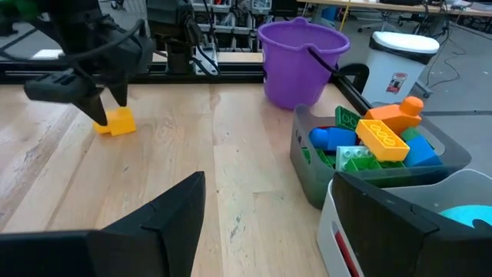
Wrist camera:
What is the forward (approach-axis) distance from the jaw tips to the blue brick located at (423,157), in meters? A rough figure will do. 0.16
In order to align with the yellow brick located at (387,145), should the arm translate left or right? right
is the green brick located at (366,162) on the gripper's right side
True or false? true
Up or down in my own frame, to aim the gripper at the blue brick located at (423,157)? down
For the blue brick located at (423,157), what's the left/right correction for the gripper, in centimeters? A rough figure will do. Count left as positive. -19
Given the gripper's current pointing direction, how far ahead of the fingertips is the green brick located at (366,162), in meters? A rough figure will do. 0.17
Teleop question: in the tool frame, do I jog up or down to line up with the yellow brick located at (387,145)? down
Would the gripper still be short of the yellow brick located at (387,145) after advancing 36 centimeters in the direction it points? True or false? false
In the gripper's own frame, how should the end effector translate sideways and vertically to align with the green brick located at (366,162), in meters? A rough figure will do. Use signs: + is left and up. -0.13, -0.07
